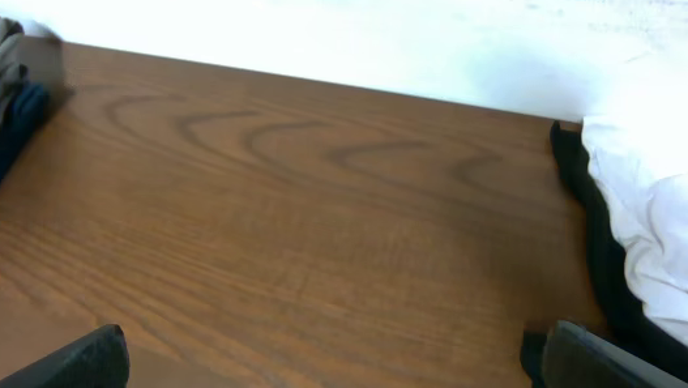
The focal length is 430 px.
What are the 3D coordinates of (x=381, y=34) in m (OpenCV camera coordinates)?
(0.038, -0.161, 0.433)

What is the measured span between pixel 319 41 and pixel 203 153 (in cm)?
18.3

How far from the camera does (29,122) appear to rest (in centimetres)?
51.5

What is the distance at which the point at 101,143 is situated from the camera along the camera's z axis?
0.511 meters

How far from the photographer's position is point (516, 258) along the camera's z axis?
0.390 m

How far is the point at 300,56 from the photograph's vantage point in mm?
498

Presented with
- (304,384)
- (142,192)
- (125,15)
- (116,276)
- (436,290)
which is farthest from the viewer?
(125,15)

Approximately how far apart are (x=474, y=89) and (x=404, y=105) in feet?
0.261

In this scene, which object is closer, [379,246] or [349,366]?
[349,366]

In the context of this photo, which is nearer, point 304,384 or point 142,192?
point 304,384

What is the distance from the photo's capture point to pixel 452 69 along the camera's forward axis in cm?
44.8

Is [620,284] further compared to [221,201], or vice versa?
[221,201]

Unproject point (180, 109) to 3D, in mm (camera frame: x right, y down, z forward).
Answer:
(-206, -107, 529)

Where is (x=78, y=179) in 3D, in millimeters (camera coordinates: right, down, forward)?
(-311, -17, 485)

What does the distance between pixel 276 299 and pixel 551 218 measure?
27.1 cm

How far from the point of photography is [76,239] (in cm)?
44.2

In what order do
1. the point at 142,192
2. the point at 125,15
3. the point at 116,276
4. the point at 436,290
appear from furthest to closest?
the point at 125,15 → the point at 142,192 → the point at 116,276 → the point at 436,290

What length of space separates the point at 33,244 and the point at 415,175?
0.419 meters

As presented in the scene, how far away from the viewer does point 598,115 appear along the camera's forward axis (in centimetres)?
43.9

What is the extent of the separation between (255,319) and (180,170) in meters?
0.201

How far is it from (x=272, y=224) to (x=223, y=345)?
125 mm

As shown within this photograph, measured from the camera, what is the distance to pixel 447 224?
41.4 centimetres

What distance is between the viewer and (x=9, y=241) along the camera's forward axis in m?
0.449
